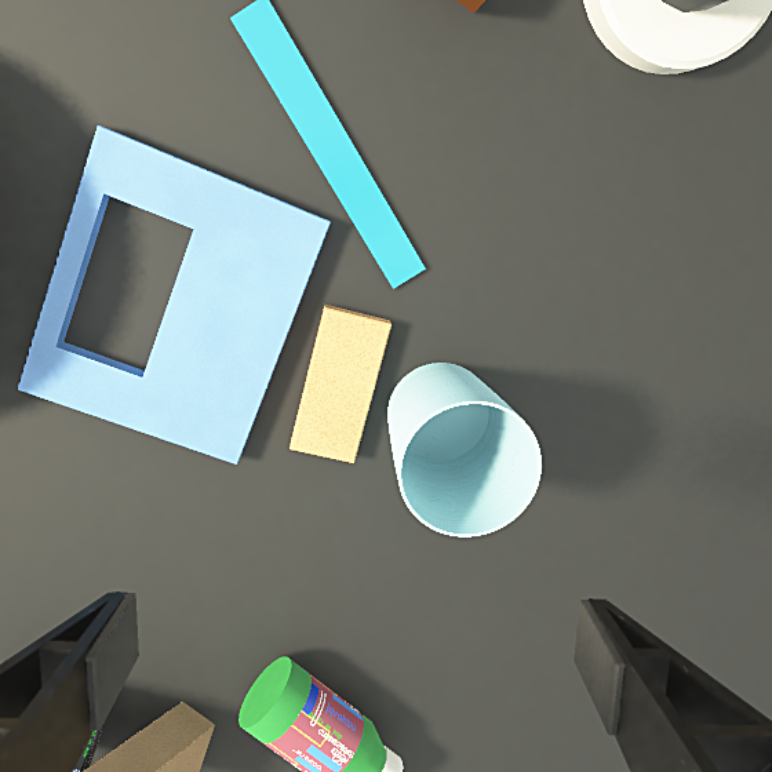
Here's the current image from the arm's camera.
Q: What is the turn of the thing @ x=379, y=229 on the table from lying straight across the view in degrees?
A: 59°
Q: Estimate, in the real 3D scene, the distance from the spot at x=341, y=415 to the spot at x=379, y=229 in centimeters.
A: 9.5 centimeters
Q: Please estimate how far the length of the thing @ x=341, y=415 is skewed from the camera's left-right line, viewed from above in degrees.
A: 75°
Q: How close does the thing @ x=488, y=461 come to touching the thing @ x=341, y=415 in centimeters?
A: 1.1 centimeters
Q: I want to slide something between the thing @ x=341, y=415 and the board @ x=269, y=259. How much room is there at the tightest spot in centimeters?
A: 1.2 centimeters
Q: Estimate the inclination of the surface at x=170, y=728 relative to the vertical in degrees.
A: 0°
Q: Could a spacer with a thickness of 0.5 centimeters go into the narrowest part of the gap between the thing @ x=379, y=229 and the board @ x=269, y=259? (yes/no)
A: yes
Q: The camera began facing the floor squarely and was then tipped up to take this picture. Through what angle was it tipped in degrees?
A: 16°
